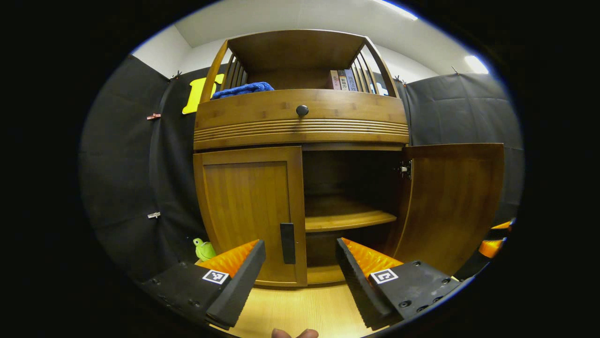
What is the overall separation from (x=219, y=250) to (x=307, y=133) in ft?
1.484

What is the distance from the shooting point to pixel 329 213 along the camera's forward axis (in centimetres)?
44.7

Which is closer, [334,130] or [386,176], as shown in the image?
[334,130]

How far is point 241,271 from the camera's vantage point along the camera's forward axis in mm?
79

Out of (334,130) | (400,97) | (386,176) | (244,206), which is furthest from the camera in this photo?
(400,97)

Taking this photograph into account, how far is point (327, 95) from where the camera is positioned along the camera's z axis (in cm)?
30.6

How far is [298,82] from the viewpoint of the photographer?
677mm

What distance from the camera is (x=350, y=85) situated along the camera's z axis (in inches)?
19.96

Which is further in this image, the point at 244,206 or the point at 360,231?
the point at 360,231

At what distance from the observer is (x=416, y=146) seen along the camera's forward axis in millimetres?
263

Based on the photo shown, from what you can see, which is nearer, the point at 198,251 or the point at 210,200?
the point at 210,200

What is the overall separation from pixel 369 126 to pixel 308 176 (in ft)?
1.432

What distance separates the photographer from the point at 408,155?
0.299 meters

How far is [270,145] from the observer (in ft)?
1.074

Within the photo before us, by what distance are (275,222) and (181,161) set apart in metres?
0.761

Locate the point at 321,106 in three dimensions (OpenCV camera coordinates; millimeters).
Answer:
(50, -167, 309)

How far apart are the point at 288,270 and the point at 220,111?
543mm

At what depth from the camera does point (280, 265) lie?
1.198 feet

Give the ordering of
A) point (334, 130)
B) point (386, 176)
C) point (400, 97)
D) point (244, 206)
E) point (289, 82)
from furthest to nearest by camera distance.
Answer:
point (400, 97), point (289, 82), point (386, 176), point (244, 206), point (334, 130)

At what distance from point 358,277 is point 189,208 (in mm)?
997

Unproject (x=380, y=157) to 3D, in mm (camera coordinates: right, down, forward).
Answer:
(274, -56, 448)

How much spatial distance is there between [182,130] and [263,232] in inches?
32.91

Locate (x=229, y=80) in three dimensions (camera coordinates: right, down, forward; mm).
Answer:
(-285, -425, 455)
